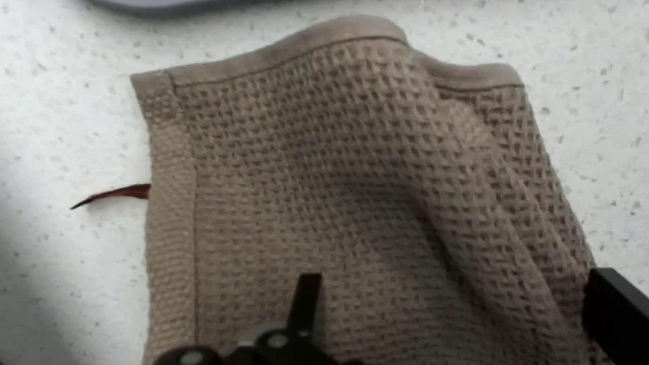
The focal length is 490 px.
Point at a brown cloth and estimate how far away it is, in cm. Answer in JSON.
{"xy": [353, 168], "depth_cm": 15.7}
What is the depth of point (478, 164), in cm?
14.2
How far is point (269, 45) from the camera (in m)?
0.167
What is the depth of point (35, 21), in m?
0.186
